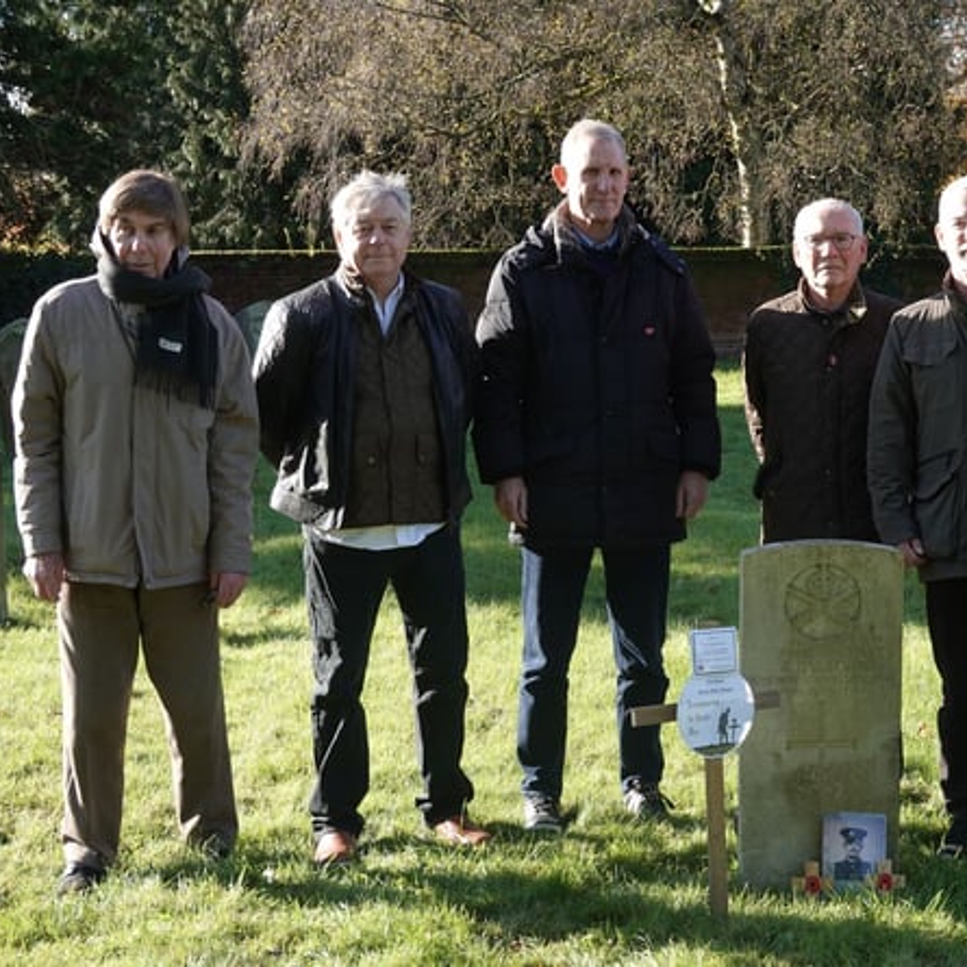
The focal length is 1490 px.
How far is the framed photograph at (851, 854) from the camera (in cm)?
464.8
